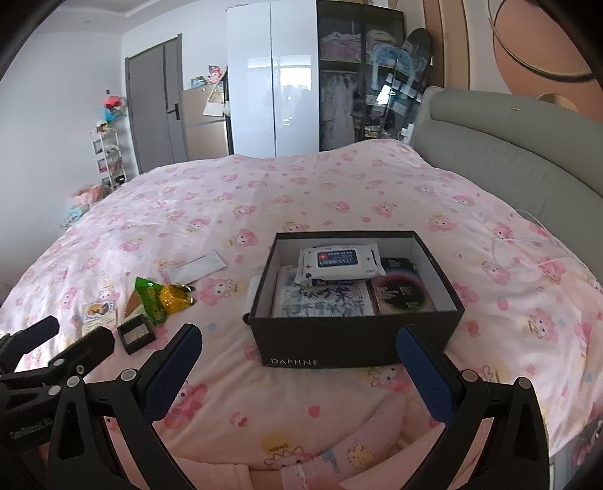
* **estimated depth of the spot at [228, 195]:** 34in
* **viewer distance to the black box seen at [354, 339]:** 11in
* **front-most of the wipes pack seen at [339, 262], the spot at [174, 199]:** The wipes pack seen at [339, 262]
